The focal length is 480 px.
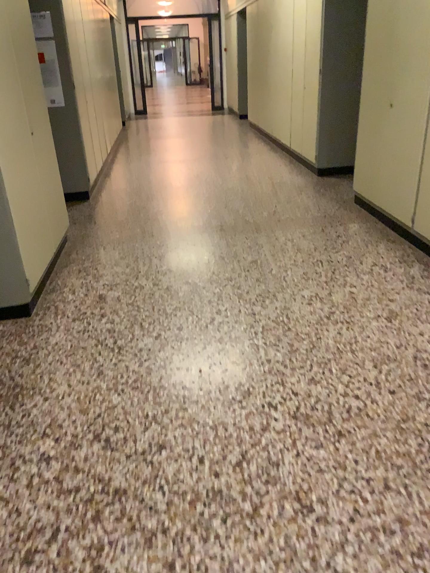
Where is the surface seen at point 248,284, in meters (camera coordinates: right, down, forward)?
(0.23, 0.03, 3.13)

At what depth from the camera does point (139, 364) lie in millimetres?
2354

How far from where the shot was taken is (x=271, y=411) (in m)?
2.01

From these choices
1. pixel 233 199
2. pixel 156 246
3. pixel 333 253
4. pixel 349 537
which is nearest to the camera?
pixel 349 537

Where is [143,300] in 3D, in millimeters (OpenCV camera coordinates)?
(-444, 124, 2986)

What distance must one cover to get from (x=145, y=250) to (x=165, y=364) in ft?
5.08

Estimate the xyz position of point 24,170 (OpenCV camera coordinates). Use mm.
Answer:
(-1089, -634, 2734)

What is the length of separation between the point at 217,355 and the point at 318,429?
2.22 feet

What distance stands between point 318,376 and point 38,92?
7.67 ft

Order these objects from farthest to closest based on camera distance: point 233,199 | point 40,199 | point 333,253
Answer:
1. point 233,199
2. point 333,253
3. point 40,199

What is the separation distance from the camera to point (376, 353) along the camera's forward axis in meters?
2.36

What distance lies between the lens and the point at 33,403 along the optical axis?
212 centimetres

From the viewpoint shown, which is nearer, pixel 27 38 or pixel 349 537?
pixel 349 537

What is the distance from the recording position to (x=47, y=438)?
75.0 inches

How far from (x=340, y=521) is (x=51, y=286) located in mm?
2364

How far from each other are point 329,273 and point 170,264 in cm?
113

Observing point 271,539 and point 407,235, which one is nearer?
point 271,539

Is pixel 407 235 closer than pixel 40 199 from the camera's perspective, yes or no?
No

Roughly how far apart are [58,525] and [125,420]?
50 cm

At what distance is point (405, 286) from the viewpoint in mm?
3027

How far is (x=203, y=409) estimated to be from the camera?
2.03 metres

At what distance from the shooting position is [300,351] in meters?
2.41

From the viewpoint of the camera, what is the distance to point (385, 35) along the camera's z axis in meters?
3.62
